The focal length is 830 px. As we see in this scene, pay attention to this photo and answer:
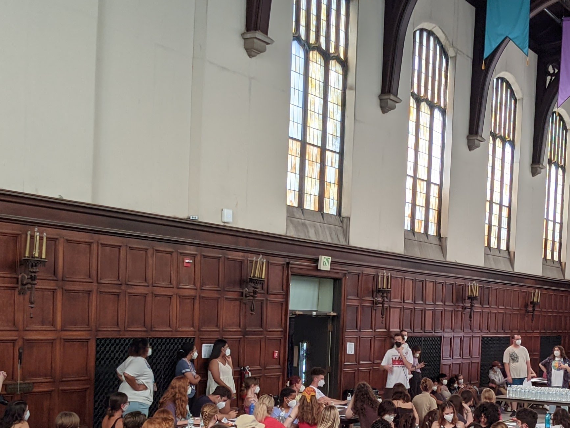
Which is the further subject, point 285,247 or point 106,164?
point 285,247

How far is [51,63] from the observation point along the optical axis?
10.7 m

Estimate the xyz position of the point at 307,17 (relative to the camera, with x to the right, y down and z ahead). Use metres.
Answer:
(0.43, -3.45, 15.52)

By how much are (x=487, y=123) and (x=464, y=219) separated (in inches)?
105

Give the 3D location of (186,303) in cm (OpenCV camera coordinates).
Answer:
(-145, 134, 1249)

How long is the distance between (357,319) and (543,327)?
1049cm

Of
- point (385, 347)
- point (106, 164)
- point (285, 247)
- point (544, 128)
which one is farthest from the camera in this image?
point (544, 128)

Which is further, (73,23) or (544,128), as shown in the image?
(544,128)

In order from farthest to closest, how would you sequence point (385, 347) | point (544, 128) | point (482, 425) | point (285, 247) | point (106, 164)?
point (544, 128), point (385, 347), point (285, 247), point (106, 164), point (482, 425)

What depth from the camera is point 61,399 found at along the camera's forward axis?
10.6m

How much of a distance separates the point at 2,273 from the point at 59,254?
0.89 m

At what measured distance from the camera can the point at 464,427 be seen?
10380mm

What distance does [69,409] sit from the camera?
10.7 meters

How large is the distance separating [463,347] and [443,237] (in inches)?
118

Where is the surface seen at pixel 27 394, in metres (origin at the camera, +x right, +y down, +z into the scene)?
(-3.09, 2.19, 10.12)

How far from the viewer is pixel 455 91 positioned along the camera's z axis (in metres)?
19.9

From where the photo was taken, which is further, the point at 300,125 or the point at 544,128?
the point at 544,128

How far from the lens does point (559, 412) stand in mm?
10079

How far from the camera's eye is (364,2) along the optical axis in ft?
54.5

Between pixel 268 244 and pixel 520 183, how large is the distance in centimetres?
1142

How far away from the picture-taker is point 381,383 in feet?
56.6

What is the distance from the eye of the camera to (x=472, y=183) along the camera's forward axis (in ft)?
68.1

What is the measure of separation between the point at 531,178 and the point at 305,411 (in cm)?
1630
